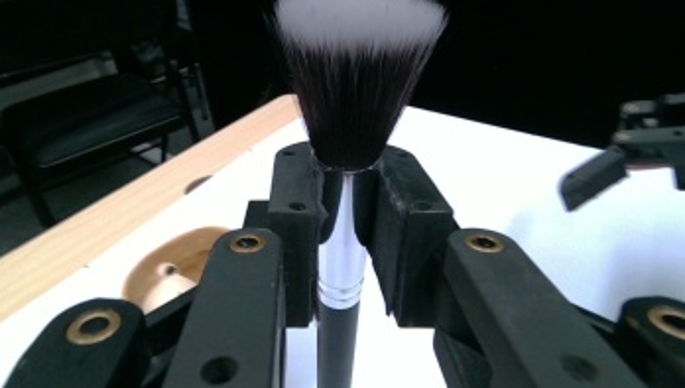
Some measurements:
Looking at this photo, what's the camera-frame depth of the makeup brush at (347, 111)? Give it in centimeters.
Roughly 8.2 centimeters from the viewpoint.
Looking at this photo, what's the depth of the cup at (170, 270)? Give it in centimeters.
Roughly 19.0 centimeters from the viewpoint.
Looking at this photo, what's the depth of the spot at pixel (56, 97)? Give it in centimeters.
Roughly 112.8 centimeters from the viewpoint.
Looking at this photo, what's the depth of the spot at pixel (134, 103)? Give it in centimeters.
Roughly 109.1 centimeters from the viewpoint.
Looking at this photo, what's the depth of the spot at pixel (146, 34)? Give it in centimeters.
Roughly 98.1 centimeters from the viewpoint.
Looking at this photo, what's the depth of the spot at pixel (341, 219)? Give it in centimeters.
Roughly 9.8 centimeters from the viewpoint.
